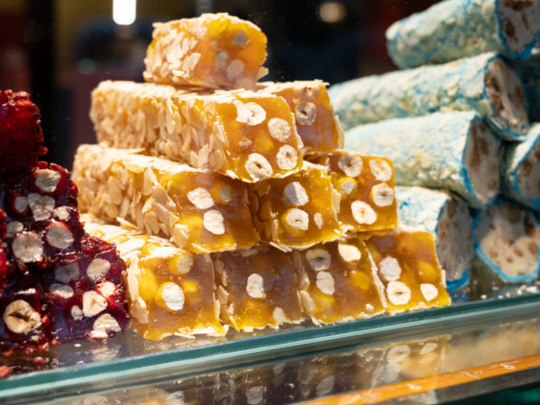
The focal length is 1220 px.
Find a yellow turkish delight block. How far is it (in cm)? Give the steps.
Pixel: (202, 127)
Edge pixels: (92, 107), (300, 148)
Size in pixels = sqrt((300 - 92)**2 + (148 - 107)**2) = 212 px
Actual size ~ 9.4 cm
Distance from the camera = focal length * actual size / size in pixels = 1220 * 9.4 / 212 = 54.1 cm
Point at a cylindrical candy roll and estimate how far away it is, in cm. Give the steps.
Pixel: (438, 94)
Edge pixels: (332, 97), (523, 92)
Size in pixels = sqrt((523 - 332)**2 + (97 - 92)**2) = 191 px
Actual size ~ 10.6 cm
Distance from the camera = focal length * actual size / size in pixels = 1220 * 10.6 / 191 = 67.7 cm
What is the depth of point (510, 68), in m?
0.670
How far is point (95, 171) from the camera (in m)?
0.618
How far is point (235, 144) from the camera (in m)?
0.529
